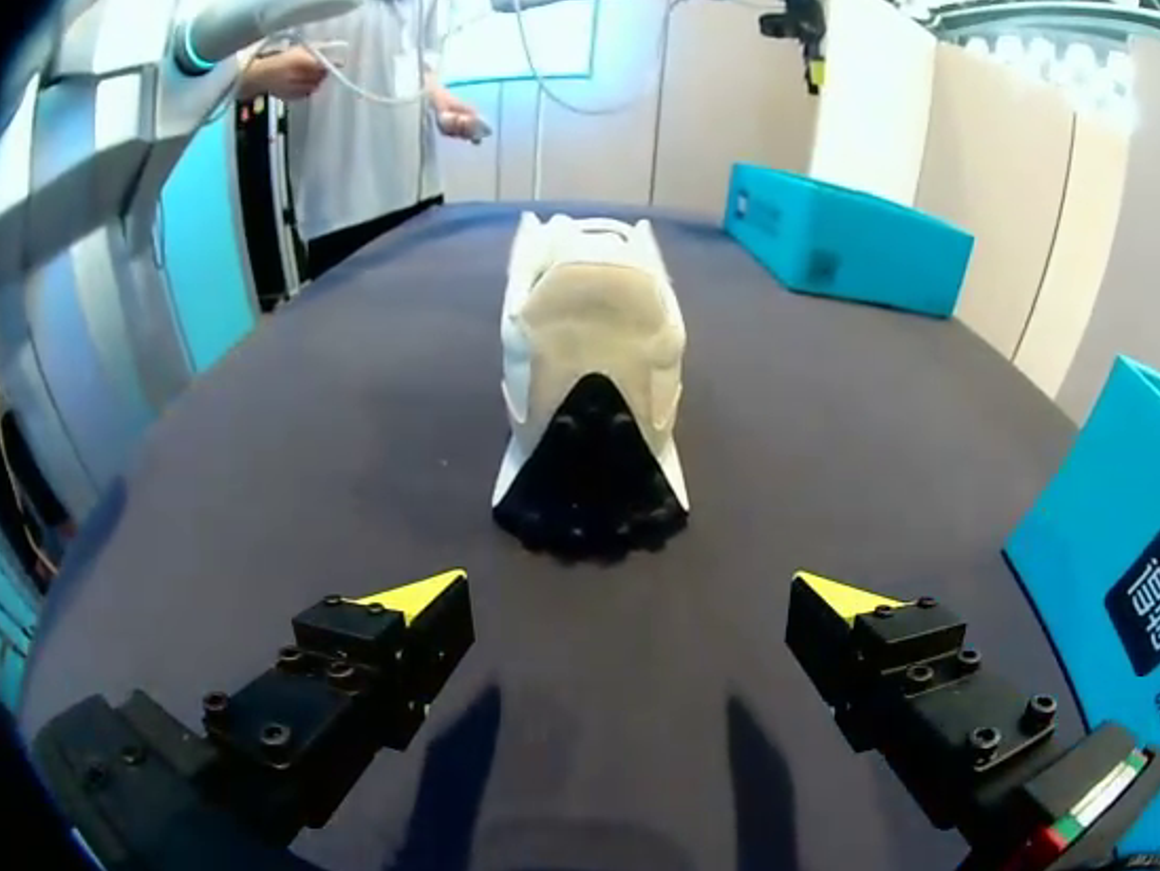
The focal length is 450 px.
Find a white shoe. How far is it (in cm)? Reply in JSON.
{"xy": [590, 480], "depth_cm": 17.1}
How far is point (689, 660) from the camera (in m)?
0.154
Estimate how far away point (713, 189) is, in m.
1.768
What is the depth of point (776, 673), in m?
0.149
